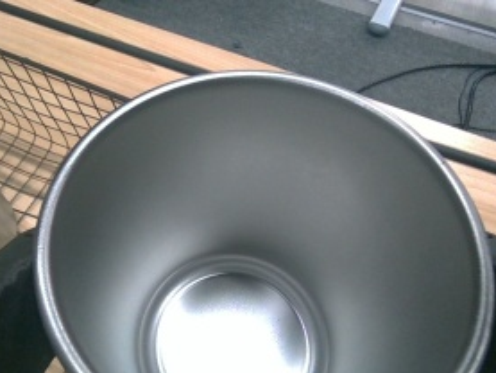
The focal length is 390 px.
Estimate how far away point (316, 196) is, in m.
0.098
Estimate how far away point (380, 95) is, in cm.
119.6
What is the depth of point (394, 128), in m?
0.081
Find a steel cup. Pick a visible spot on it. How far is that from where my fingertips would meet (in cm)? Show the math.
Where the fingertips would meet: at (246, 237), depth ≈ 11.2 cm
Steel cup: at (265, 250), depth ≈ 11.9 cm
Ahead = object depth - fingertip depth = 11.9 - 11.2 = 0.7 cm
Right of the fingertips ≈ 0.6 cm
Down from the fingertips ≈ 0.4 cm
Straight-line distance = √(ahead² + right² + down²) = √(0.7² + 0.6² + 0.4²) = 1.0 cm
